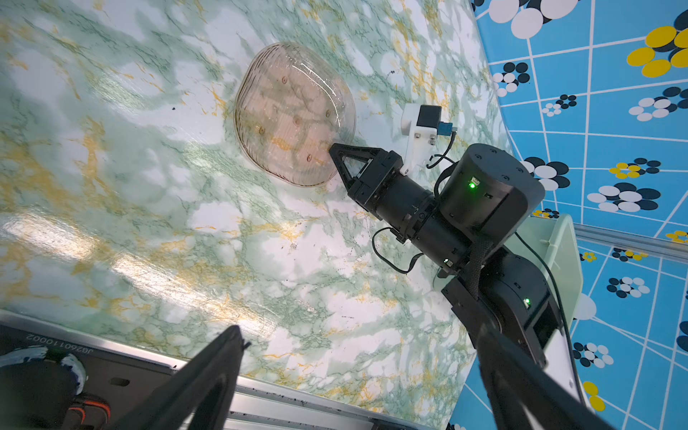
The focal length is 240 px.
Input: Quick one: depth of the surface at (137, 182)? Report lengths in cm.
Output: 22.2
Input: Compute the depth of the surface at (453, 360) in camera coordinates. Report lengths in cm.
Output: 67.1
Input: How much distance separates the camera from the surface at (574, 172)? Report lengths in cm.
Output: 68.8
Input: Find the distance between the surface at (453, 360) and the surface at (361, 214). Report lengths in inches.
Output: 21.7
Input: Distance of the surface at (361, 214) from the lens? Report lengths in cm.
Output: 39.0
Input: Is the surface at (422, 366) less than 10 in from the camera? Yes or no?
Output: no
